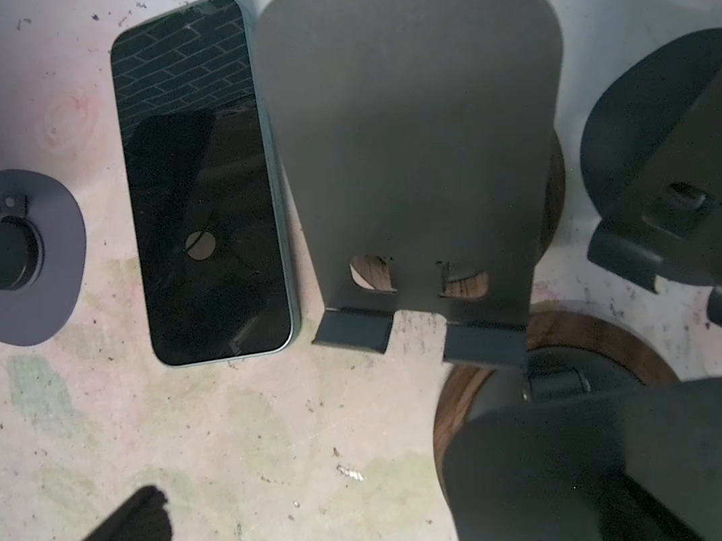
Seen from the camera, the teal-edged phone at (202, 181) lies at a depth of 20 cm.
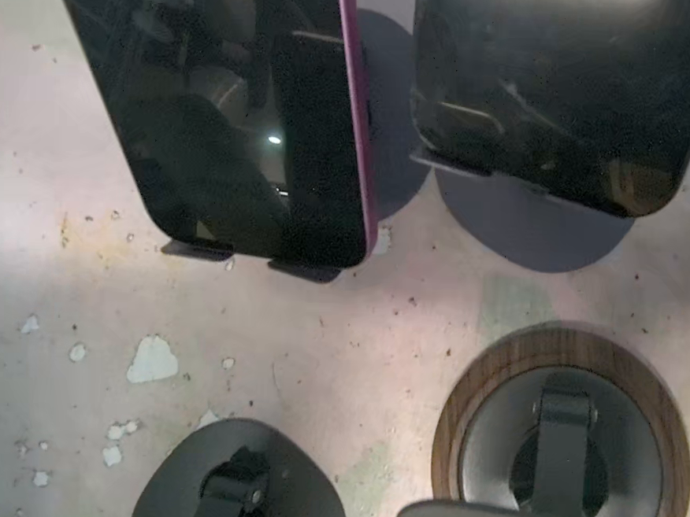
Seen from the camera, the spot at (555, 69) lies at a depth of 11 cm.
